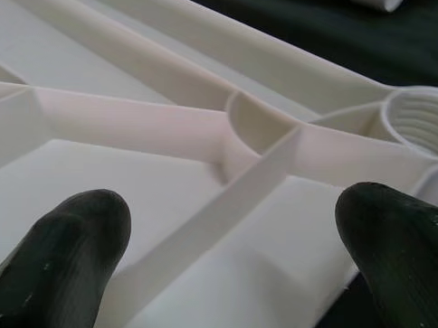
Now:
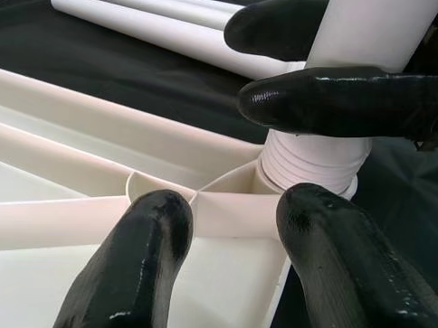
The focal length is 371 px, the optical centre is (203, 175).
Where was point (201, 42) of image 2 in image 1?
out of view
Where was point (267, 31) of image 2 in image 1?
out of view
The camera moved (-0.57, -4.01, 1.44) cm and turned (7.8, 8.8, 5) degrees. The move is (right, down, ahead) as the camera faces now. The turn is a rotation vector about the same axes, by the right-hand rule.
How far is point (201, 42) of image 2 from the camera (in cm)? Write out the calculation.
Same point in image 1: out of view, so can't triangulate
Depth: about 36.1 cm
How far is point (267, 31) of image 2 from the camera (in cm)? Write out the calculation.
Same point in image 1: out of view, so can't triangulate
Depth: about 19.1 cm
